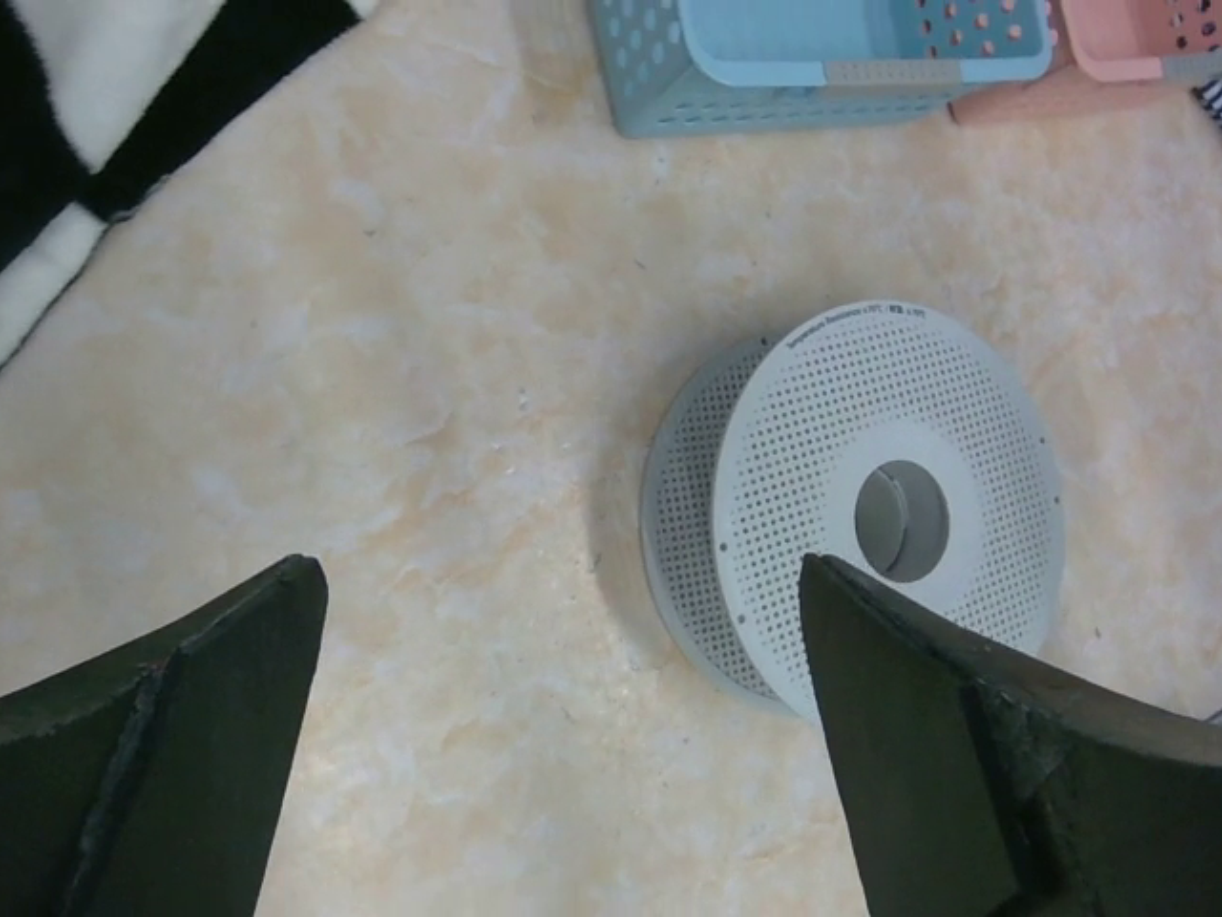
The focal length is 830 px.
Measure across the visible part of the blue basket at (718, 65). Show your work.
Actual span ≈ 21.3 cm
Edge pixels: (604, 68), (1045, 68)
Span in pixels = 1045 - 604 = 441 px
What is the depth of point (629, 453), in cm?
39.3
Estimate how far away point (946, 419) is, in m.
0.379
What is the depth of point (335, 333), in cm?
34.8
